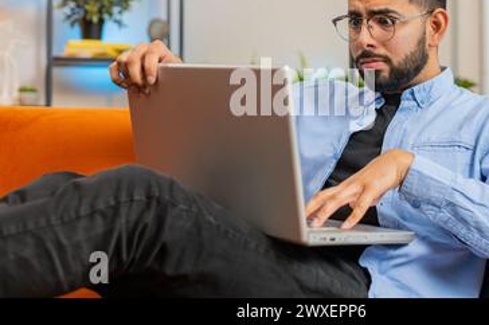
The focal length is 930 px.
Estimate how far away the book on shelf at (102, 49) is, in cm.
357.2
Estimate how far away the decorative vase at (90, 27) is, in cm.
364.3
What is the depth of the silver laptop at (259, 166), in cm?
122.8
